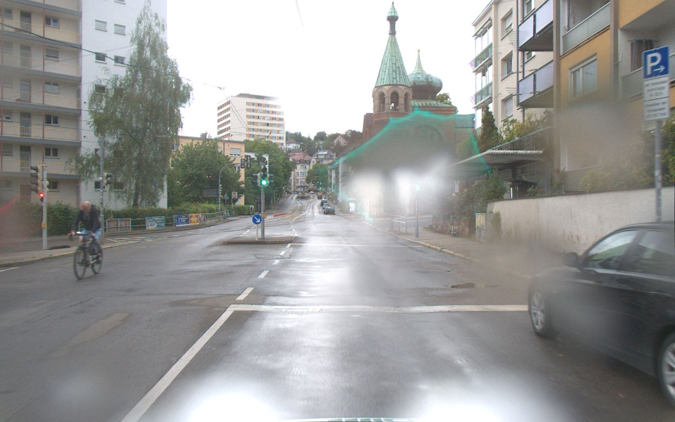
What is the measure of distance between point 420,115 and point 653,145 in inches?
2497

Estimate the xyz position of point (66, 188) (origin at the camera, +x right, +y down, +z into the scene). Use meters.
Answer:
(-24.74, -1.61, 50.73)

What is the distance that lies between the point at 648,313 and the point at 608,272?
731 mm

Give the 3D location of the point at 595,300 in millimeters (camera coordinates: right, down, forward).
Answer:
(2521, 887, 5667)

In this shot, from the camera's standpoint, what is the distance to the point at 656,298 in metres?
4.72

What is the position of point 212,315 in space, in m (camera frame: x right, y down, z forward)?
(-1.78, 1.41, 7.77)

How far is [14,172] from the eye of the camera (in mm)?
48184

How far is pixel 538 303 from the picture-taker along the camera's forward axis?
280 inches

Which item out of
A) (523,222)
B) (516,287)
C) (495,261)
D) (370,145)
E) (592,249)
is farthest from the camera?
(370,145)

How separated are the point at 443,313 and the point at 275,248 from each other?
12457 mm

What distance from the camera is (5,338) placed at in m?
6.37

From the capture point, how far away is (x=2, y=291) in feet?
33.9

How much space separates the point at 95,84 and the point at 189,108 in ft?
27.4

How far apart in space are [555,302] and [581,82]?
18704 mm

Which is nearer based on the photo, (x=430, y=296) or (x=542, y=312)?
(x=542, y=312)

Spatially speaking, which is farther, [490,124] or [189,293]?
[490,124]

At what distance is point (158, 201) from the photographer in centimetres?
4879

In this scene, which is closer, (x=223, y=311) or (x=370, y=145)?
(x=223, y=311)

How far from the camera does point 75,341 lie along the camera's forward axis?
6177 mm

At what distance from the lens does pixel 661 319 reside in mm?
4704

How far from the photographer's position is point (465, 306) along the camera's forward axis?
28.3ft

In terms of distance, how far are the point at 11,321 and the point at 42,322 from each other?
0.46 metres

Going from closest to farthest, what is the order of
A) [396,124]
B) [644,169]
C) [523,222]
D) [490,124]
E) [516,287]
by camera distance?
1. [516,287]
2. [644,169]
3. [523,222]
4. [490,124]
5. [396,124]
